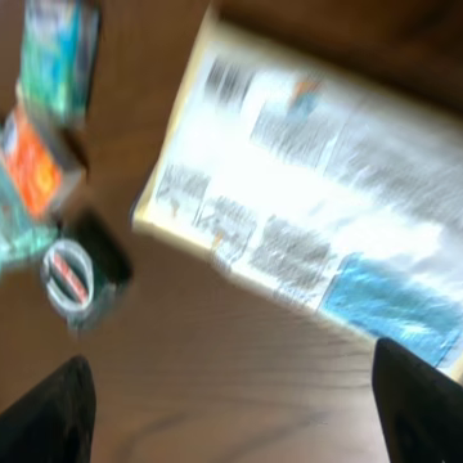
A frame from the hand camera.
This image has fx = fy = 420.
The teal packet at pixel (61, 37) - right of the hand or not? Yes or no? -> No.
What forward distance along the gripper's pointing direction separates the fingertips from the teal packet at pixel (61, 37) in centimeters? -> 24.2 cm.
